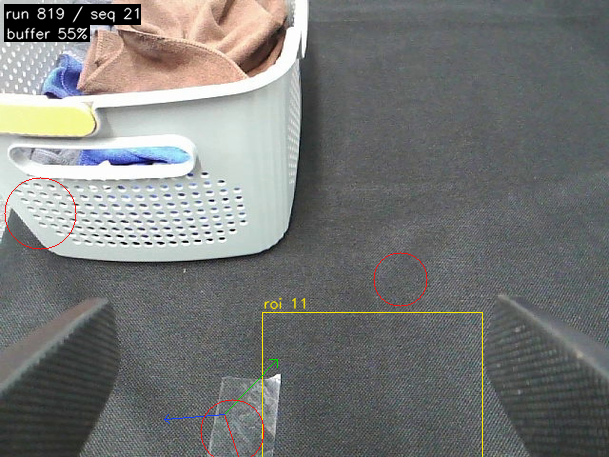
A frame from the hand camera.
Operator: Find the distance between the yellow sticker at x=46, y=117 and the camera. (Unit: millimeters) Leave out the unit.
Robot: 273
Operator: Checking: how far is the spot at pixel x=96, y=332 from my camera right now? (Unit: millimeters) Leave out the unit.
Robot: 108
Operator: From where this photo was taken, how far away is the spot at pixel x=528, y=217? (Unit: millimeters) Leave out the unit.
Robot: 446
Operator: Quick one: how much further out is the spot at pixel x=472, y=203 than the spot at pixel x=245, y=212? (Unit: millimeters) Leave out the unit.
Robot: 88
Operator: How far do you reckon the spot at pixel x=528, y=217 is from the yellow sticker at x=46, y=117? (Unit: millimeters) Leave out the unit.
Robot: 404
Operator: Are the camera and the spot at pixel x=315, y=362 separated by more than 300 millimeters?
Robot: yep
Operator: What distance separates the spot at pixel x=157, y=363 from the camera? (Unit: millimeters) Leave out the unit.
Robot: 362
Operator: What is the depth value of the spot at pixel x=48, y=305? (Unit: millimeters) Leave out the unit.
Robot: 396
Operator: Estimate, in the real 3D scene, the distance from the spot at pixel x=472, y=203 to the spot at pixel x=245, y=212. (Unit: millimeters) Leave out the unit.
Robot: 228
